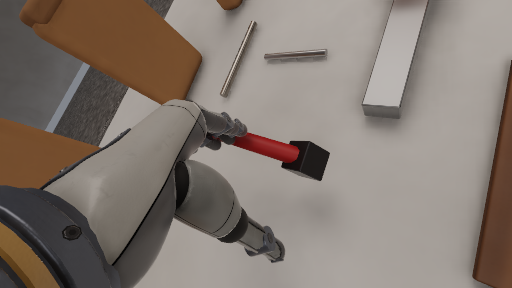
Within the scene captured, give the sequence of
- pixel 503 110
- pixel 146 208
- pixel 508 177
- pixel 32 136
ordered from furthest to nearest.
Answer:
1. pixel 32 136
2. pixel 503 110
3. pixel 508 177
4. pixel 146 208

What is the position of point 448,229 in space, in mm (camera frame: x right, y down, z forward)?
(181, 81, 200)

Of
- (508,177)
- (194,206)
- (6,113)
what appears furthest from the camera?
(6,113)

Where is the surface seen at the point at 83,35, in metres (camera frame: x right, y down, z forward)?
(-0.282, -0.177, 0.346)

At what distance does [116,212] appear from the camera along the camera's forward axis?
0.214 feet

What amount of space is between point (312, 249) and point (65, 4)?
50.1cm

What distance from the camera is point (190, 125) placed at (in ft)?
0.382

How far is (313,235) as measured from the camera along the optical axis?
26.0 centimetres

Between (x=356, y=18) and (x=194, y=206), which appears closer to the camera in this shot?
(x=194, y=206)

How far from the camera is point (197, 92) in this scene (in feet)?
1.659

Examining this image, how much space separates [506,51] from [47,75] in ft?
20.152

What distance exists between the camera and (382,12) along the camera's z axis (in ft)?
1.036

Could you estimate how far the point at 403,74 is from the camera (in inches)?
9.46

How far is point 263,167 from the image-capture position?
1.093 feet

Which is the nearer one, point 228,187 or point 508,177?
point 228,187

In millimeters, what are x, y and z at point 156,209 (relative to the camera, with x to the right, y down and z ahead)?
(-35, 23, 75)

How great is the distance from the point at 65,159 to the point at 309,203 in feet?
1.200

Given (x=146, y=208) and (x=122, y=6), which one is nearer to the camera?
(x=146, y=208)

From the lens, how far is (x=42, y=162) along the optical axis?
0.992 feet

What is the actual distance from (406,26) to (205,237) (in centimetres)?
40.8

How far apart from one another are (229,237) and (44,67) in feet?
19.858

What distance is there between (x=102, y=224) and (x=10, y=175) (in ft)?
1.169

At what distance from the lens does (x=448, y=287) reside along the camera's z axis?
187 mm
